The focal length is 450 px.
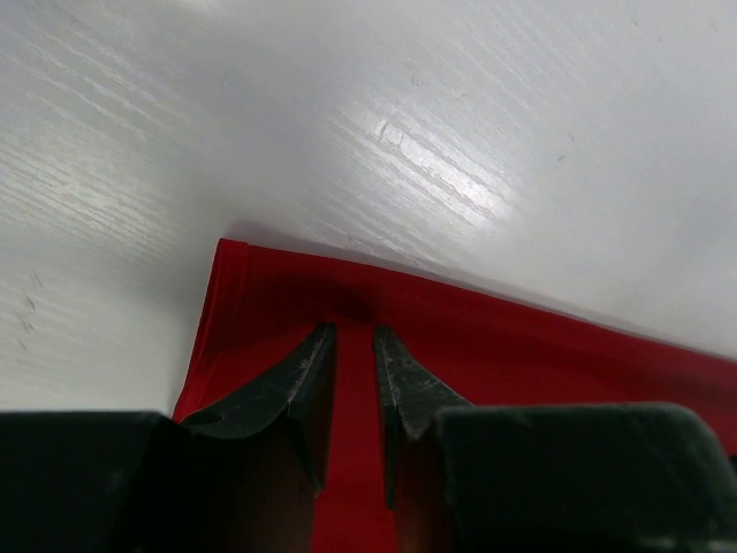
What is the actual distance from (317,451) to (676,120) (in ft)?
0.55

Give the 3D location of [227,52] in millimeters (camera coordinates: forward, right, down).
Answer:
(117, -38, -60)

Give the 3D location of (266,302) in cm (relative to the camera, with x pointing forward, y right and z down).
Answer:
(14.9, -3.5, 0.6)

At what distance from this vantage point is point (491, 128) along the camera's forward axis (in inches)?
5.69

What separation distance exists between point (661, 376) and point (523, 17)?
0.599 feet

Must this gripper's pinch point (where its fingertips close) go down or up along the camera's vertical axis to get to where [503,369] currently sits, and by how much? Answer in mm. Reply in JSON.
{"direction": "down", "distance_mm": 20}

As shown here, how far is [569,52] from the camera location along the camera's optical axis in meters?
0.14

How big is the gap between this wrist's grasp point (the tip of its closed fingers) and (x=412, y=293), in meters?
0.03

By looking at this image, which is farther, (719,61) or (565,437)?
(719,61)

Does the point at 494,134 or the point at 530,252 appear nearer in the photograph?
the point at 494,134

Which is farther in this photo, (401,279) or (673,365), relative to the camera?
(673,365)

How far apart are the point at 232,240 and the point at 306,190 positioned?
0.090ft

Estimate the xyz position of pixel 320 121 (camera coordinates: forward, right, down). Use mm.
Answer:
(131, -15, -47)

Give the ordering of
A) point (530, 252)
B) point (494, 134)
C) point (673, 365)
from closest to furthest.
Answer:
1. point (494, 134)
2. point (530, 252)
3. point (673, 365)

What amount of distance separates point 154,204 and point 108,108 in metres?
0.03

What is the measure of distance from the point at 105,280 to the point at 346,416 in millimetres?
99

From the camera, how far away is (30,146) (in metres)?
0.12

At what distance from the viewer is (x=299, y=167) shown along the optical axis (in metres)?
0.14

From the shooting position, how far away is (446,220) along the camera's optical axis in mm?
155

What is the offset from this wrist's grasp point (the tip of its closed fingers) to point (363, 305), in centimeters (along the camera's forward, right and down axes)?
(1.0, 0.3, -0.8)

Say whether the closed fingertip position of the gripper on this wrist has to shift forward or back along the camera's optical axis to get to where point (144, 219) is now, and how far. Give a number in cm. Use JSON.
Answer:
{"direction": "back", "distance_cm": 1.9}

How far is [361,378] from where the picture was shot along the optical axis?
0.17 meters

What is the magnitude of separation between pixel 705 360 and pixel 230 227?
0.24 meters

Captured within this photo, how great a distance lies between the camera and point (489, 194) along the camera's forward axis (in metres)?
0.15

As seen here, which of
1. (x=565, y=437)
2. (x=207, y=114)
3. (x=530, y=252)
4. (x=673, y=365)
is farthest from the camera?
(x=673, y=365)

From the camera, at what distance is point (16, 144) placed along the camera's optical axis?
114mm

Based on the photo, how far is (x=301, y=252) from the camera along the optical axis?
0.483 ft
